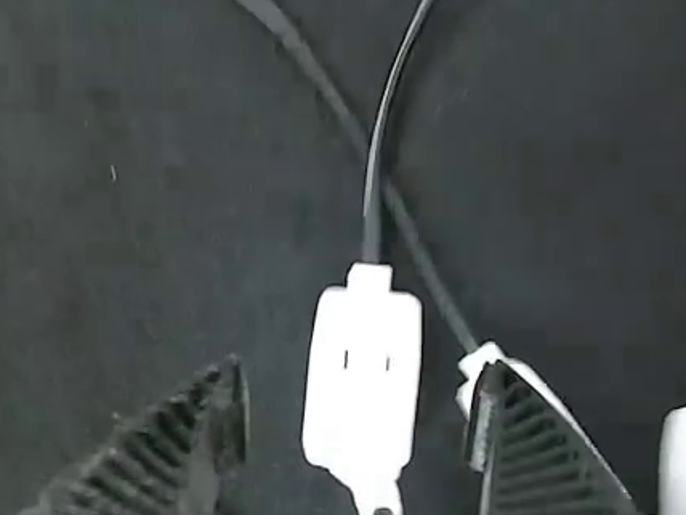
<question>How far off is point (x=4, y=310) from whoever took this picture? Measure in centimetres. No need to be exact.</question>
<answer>22 centimetres</answer>
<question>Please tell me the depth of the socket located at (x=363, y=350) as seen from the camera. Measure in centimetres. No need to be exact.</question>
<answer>20 centimetres</answer>
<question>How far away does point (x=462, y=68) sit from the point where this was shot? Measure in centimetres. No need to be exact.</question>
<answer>22 centimetres</answer>
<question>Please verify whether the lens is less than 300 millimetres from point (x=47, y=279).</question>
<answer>Yes</answer>
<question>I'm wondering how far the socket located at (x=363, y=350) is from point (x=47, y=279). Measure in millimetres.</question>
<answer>98 millimetres</answer>
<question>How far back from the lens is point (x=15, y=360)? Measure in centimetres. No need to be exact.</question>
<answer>22 centimetres</answer>
